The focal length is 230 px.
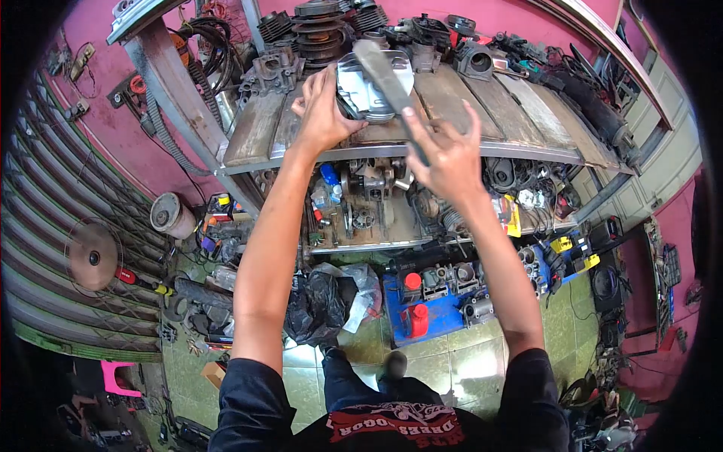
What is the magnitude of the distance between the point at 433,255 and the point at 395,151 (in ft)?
3.33

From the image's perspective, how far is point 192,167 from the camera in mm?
366

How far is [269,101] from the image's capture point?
1.556 feet

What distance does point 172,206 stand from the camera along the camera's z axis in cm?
128.6

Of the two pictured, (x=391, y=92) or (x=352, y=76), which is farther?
(x=352, y=76)

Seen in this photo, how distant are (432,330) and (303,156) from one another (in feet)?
2.58

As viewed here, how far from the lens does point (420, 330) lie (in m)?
0.66

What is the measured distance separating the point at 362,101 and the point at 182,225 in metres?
1.69

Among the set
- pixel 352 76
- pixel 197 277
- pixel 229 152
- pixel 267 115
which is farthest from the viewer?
pixel 197 277

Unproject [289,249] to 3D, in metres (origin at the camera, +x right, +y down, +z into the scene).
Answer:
(-0.093, 0.032, 0.317)

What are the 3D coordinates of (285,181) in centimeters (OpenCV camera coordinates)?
(-9.8, -6.4, 31.5)

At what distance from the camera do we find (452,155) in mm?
259

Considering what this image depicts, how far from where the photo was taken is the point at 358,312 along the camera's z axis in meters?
1.13

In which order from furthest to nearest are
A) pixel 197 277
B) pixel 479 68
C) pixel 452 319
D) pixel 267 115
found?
pixel 197 277, pixel 452 319, pixel 479 68, pixel 267 115

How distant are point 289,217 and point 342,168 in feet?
2.05

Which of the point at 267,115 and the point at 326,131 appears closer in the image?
the point at 326,131

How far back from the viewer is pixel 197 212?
160.1 cm

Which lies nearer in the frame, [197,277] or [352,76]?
[352,76]

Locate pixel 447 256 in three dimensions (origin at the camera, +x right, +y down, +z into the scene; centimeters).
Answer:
(55.1, 17.7, 129.8)

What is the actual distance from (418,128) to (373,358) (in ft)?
4.09

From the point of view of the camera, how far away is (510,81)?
1.769ft

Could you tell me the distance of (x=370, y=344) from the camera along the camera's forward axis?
1193mm

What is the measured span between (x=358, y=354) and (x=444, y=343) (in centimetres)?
50.3
